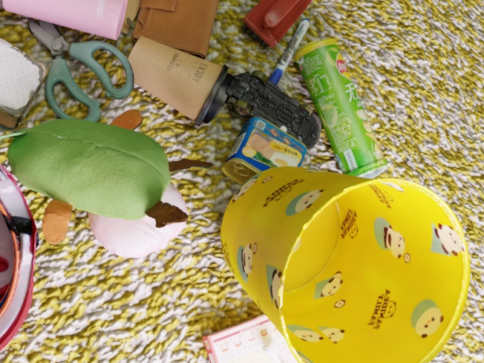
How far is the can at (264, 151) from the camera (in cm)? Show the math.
Edges: (240, 132), (302, 165)
Actual span across the view ≈ 9.9 cm
Span in pixels = sqrt((302 - 240)^2 + (165 - 132)^2) = 70 px
Focal length ≈ 680 px
Distance = focal length * actual span / span in pixels = 680 * 9.9 / 70 = 96.2 cm
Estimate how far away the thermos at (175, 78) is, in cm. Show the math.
Edges: (128, 55), (210, 95)
Actual span across the view ≈ 12.3 cm
Span in pixels = sqrt((210 - 128)^2 + (95 - 55)^2) = 91 px
Distance = focal length * actual span / span in pixels = 680 * 12.3 / 91 = 91.9 cm
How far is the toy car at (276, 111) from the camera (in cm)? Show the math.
Edges: (229, 86), (321, 130)
Actual span across the view ≈ 15.0 cm
Span in pixels = sqrt((321 - 229)^2 + (130 - 86)^2) = 102 px
Distance = focal length * actual span / span in pixels = 680 * 15.0 / 102 = 100.0 cm
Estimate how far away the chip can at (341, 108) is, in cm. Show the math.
Edges: (312, 42), (369, 177)
Actual span across the view ≈ 22.3 cm
Span in pixels = sqrt((369 - 312)^2 + (177 - 42)^2) = 147 px
Distance = focal length * actual span / span in pixels = 680 * 22.3 / 147 = 103.2 cm
